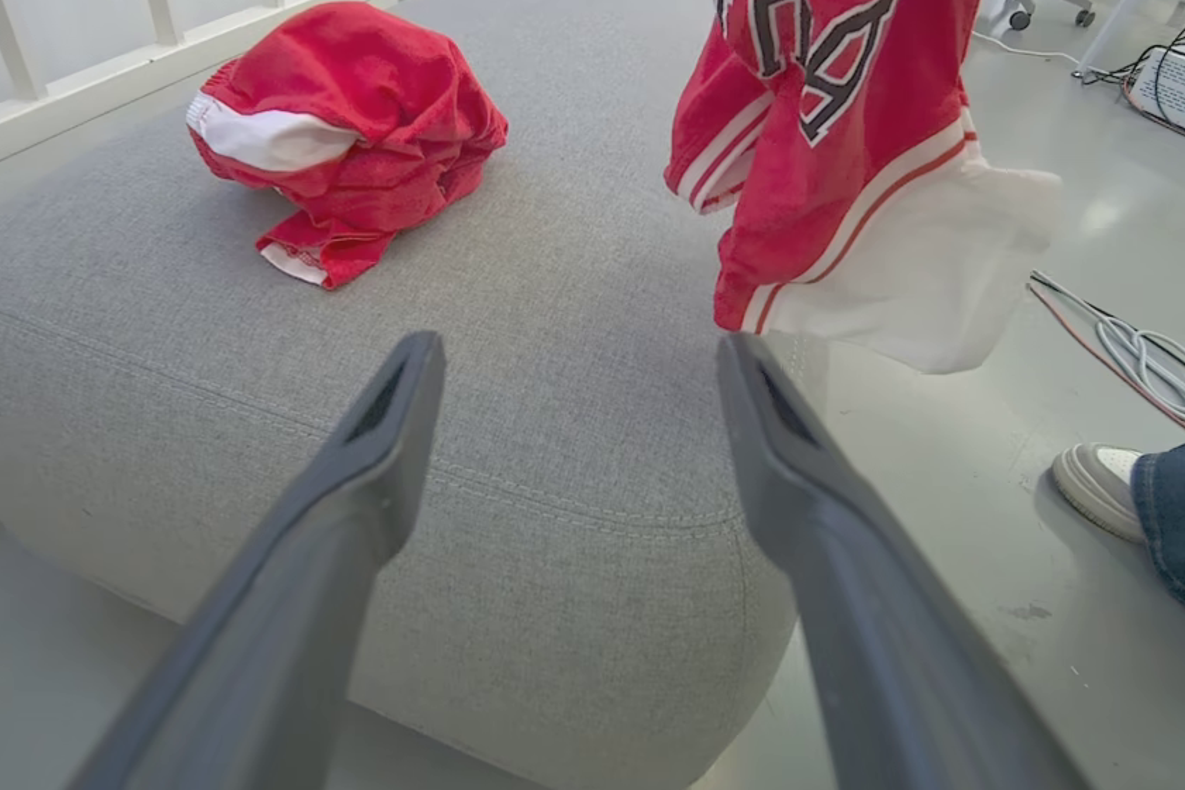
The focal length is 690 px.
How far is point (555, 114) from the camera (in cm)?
50.2
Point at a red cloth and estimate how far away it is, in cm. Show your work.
Position in the image: (378, 130)
Edges: (273, 32), (413, 226)
Apparent span = √((413 − 273)² + (226 − 32)²) = 239 px
Real span ≈ 11.2 cm
Distance = focal length × real span / apparent span = 690 × 11.2 / 239 = 32.3 cm
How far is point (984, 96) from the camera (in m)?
1.690
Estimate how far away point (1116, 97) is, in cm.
182.2
